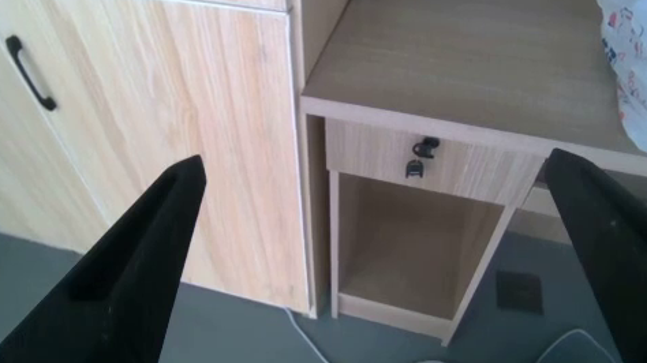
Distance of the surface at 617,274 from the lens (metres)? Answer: I'd say 0.095 m.
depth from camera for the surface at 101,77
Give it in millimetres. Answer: 589 mm.
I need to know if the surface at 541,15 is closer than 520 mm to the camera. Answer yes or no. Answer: no
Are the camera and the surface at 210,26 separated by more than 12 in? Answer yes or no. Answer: yes
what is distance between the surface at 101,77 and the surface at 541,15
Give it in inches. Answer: Roughly 24.8 in in a straight line.
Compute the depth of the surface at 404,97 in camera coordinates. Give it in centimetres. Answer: I'd estimate 54.0 cm.
